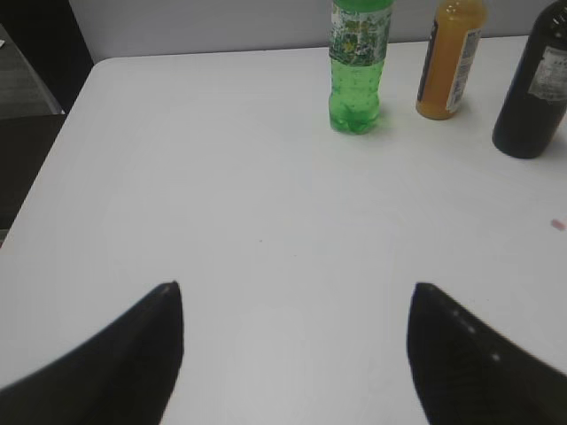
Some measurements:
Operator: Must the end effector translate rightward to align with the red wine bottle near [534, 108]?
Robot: yes
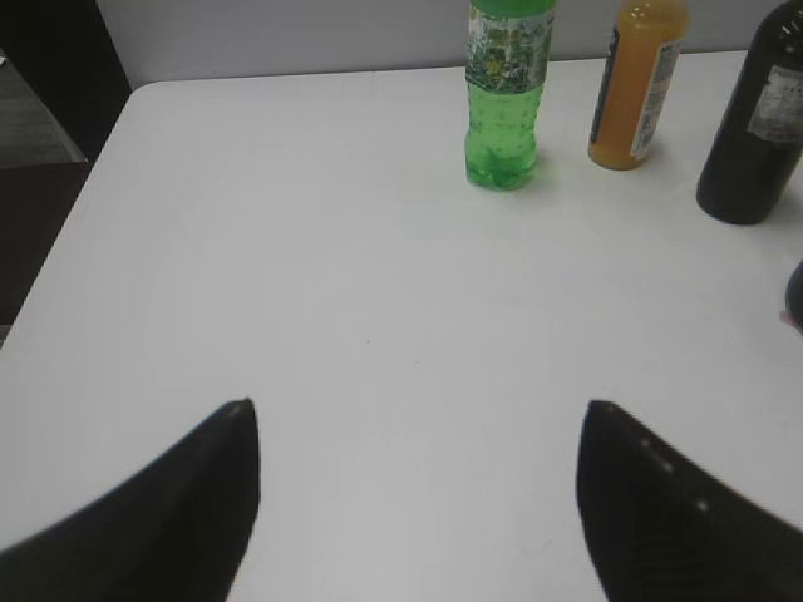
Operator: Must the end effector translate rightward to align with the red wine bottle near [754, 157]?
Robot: yes
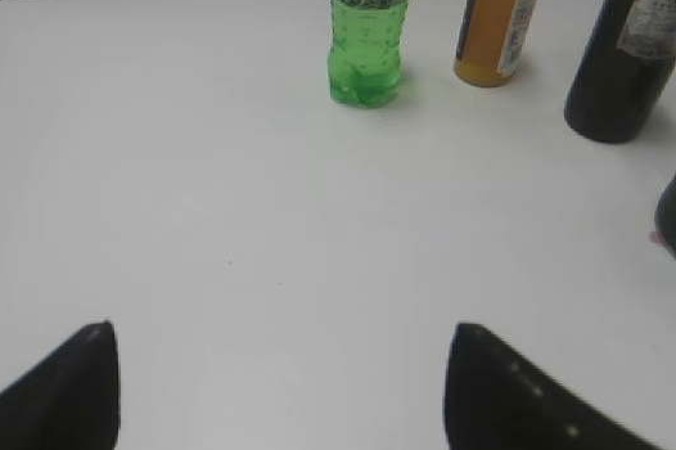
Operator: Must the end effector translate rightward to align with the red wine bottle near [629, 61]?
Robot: yes
